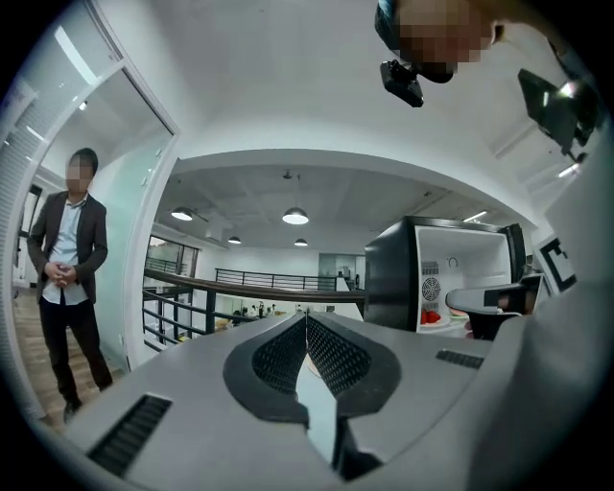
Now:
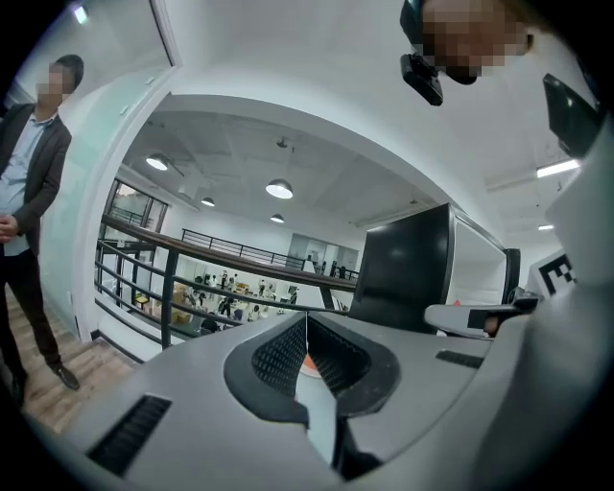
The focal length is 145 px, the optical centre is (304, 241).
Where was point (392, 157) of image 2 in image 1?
[388, 162]
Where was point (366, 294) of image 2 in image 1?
[372, 302]
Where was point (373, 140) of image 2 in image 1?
[365, 153]
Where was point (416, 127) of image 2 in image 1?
[404, 123]
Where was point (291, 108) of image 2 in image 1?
[284, 149]
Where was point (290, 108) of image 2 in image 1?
[283, 149]
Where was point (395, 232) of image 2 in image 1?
[384, 245]
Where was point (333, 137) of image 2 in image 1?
[328, 162]
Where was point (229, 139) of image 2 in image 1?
[241, 182]
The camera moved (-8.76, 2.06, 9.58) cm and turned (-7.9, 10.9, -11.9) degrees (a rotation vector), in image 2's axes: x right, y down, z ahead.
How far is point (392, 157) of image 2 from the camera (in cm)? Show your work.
In image 1: (388, 162)
Lens distortion: too large to triangulate
Depth by eye ≈ 106.3 cm
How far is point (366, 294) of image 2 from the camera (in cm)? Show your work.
In image 1: (372, 302)
Lens distortion: too large to triangulate
Depth by eye ≈ 42.5 cm
